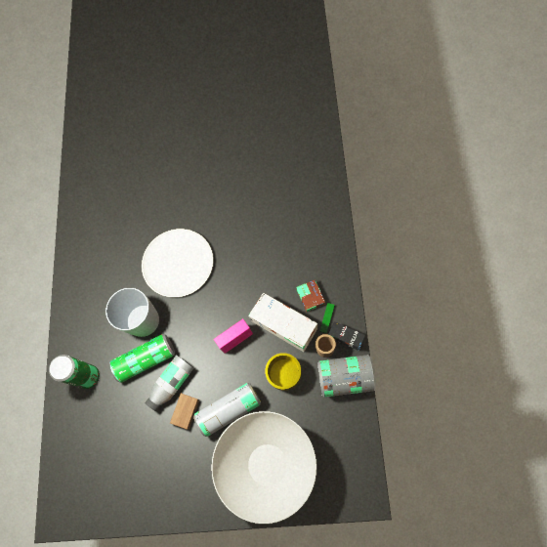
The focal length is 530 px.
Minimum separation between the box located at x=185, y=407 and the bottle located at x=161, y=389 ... 1.0 cm
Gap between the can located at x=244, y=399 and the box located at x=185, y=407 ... 0.8 cm
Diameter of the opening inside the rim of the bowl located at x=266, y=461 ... 19.7 cm
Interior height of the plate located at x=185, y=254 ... 1.4 cm
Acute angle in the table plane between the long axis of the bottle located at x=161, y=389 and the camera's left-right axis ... 54°
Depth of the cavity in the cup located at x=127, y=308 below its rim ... 10.5 cm
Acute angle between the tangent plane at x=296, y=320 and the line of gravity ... 90°
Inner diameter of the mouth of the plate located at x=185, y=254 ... 16.3 cm
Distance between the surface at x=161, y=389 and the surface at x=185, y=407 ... 6.4 cm
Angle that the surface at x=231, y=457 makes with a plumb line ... 40°
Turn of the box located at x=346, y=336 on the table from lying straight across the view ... 25°
